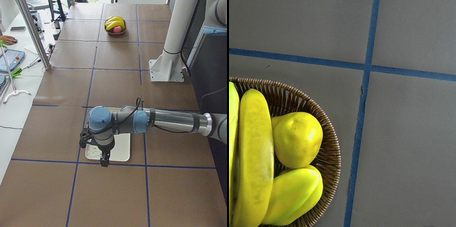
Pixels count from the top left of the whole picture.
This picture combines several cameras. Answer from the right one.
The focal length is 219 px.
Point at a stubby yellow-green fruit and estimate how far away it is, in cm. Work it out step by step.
Location: (296, 140)
Endpoints: (295, 112), (302, 168)
Span in the image = √((302 − 295)² + (168 − 112)²) = 56 px
Physical span ≈ 7.3 cm
Depth = focal length × physical span / span in the image = 219 × 7.3 / 56 = 28.5 cm
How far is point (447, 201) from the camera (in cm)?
34.3
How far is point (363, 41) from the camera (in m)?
0.350
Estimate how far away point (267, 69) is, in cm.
35.3
